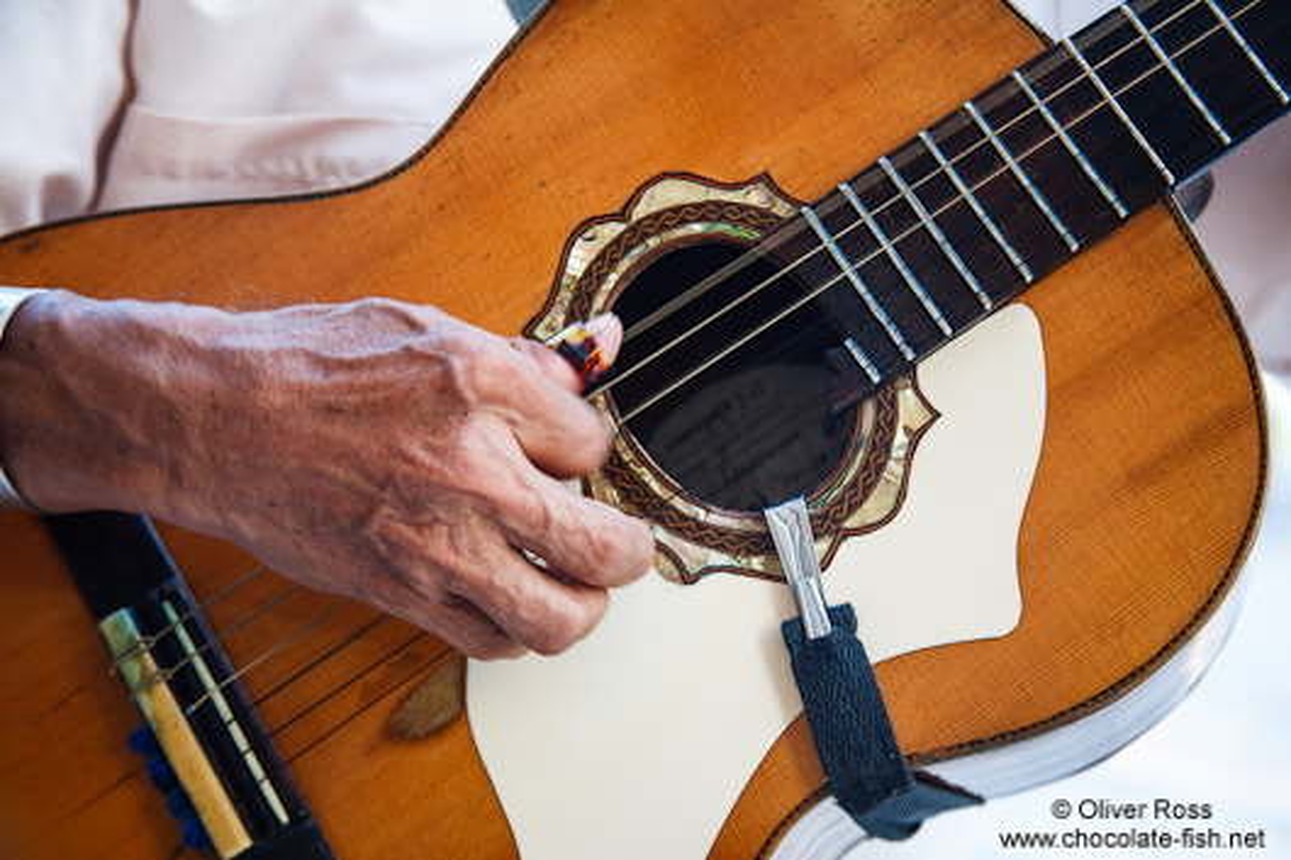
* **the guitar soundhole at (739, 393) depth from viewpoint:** 30.9 centimetres
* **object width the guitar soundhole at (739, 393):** 8.5 centimetres
